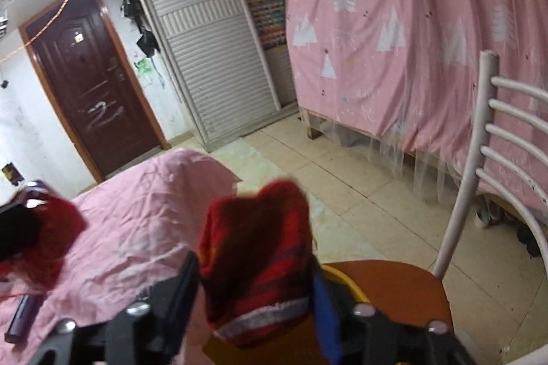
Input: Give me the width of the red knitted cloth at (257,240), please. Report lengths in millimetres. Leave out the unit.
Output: 47
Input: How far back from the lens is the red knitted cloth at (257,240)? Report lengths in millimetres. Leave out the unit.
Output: 107
